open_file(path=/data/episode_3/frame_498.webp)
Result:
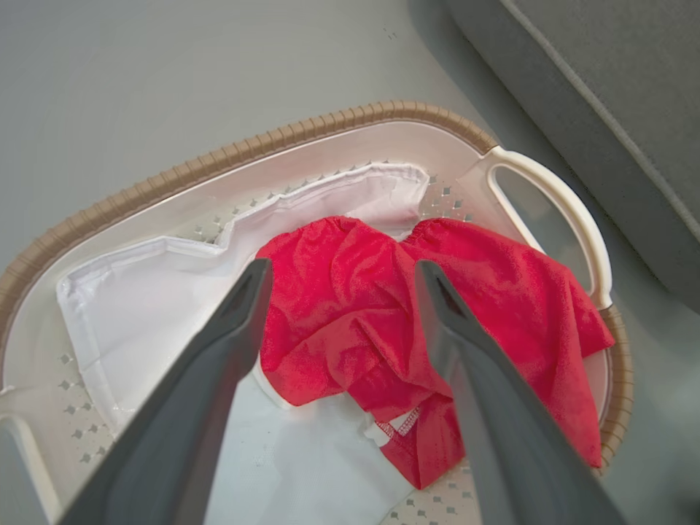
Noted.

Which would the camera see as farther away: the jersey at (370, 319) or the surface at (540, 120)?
the surface at (540, 120)
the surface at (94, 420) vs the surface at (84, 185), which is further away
the surface at (84, 185)
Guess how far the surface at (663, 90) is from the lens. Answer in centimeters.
27.2 cm
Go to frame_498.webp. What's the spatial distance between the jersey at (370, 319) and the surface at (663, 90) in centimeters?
29.0 cm
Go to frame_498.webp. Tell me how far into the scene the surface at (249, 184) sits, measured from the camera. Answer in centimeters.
20.4 cm
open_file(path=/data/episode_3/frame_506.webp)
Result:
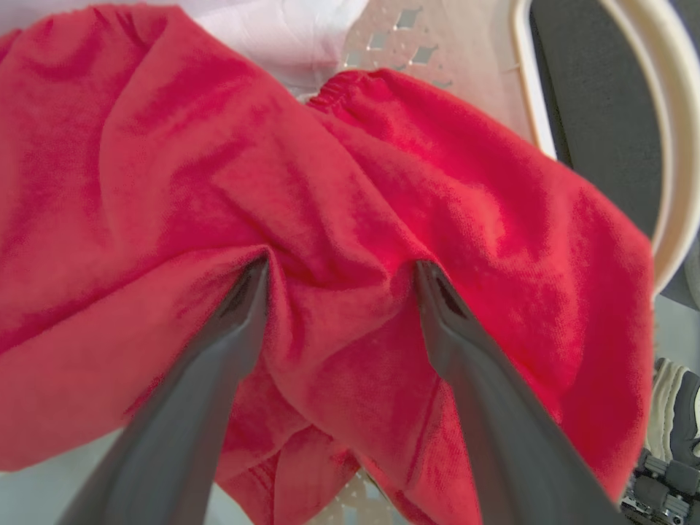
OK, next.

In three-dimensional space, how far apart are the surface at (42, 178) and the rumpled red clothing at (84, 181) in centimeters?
1.1 cm
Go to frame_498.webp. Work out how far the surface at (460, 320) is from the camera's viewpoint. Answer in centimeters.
8.5 cm
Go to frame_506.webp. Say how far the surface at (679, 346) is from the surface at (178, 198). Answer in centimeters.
81.5 cm
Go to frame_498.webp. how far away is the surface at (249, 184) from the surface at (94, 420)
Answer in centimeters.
15.2 cm
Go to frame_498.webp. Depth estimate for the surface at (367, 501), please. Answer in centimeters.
23.0 cm
